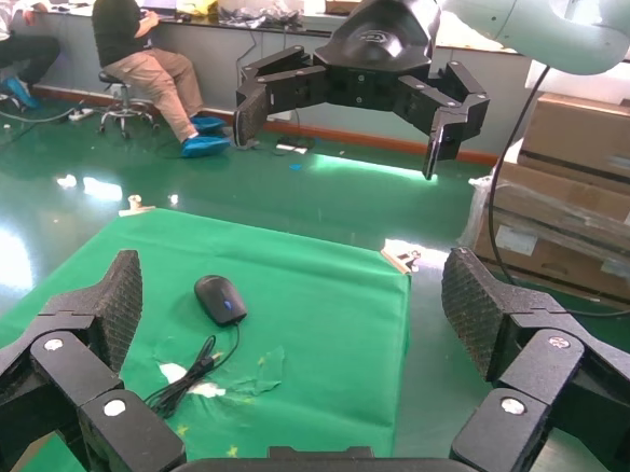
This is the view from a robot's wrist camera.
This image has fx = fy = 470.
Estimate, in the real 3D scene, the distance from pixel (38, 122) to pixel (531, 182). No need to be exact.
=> roughly 3.4 m
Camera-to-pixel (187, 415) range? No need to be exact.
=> roughly 0.6 m
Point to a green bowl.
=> not in frame
